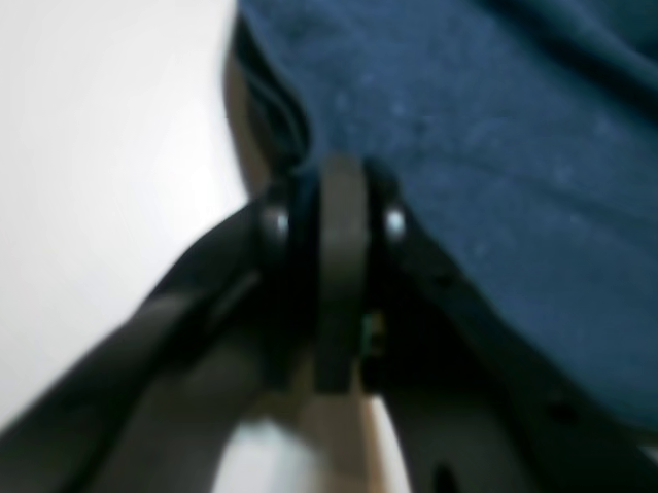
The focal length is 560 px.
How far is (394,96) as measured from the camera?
147 mm

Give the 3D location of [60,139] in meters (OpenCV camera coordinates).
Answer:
(-0.064, -0.026, 0.132)

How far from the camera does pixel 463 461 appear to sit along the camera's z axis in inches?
2.93

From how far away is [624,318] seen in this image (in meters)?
0.148

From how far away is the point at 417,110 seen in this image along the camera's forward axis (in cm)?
14.8

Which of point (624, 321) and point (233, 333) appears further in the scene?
point (624, 321)

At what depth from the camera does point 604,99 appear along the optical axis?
0.163 m

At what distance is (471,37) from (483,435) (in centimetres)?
12.4

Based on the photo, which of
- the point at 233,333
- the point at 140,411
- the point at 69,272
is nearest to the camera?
the point at 140,411

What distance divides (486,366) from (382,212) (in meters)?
0.039

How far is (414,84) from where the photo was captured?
150 millimetres

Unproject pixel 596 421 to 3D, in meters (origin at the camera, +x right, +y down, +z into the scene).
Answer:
(0.030, 0.020, 0.064)

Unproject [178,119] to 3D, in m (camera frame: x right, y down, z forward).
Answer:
(-0.038, -0.032, 0.139)

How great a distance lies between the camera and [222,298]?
0.084 m

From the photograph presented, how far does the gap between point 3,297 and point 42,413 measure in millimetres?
73

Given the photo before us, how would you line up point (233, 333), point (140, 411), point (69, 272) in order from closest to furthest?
1. point (140, 411)
2. point (233, 333)
3. point (69, 272)

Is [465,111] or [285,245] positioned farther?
[465,111]

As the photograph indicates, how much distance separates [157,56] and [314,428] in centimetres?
10.1

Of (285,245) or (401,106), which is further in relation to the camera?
(401,106)

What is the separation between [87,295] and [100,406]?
69 mm

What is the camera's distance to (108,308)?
124 mm

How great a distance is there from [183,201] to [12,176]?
3.9 centimetres

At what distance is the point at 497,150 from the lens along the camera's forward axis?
152 millimetres
